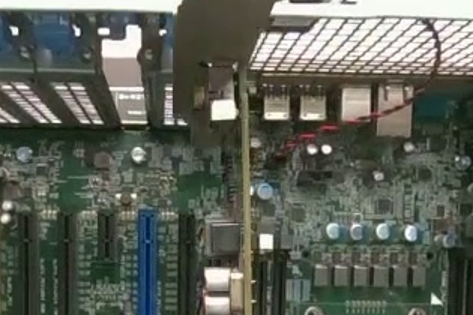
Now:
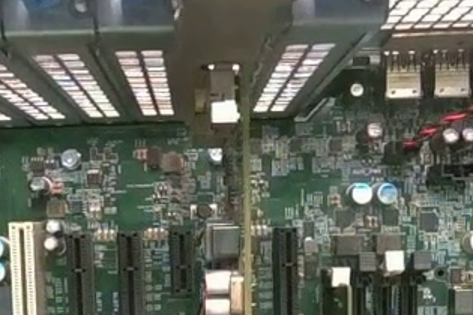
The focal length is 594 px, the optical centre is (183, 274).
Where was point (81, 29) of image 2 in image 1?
[25, 68]
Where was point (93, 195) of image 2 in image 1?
[41, 183]
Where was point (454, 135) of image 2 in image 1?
[314, 149]
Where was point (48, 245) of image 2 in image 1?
[3, 220]
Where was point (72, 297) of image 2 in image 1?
[21, 262]
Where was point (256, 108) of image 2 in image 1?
[166, 122]
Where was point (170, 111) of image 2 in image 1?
[100, 121]
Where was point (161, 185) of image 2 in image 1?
[94, 177]
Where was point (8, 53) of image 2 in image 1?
out of view
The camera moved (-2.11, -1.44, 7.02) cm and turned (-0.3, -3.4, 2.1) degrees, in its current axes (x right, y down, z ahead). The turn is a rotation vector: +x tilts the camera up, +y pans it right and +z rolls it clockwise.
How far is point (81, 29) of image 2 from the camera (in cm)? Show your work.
In image 1: (25, 68)
Lens distortion: small
Without the rotation = (25, 68) rotated by (0.3, 3.4, -2.1) degrees = (55, 73)
Disparity in y = 73 - 29 = 44 px
Pixels from centre = 73 - 274 = -201 px
Depth = (focal length * move down - pixels from centre * move ahead) / disparity = (594 * (-1.44) - (-201) * 7.02) / 44 = (-855.36 - (-1411.02)) / 44 = 555.66 / 44 = 12.6 cm
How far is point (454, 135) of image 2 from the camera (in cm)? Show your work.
In image 1: (314, 149)
Lens distortion: small
Without the rotation = (314, 149) rotated by (0.3, 3.4, -2.1) degrees = (347, 138)
Disparity in x = 347 - 454 = -107 px
Pixels from centre = 347 - 183 = 164 px
Depth = (focal length * move right - pixels from centre * move ahead) / disparity = (594 * (-2.11) - 164 * 7.02) / (-107) = (-1253.34 - 1151.28) / (-107) = -2404.62 / (-107) = 22.5 cm
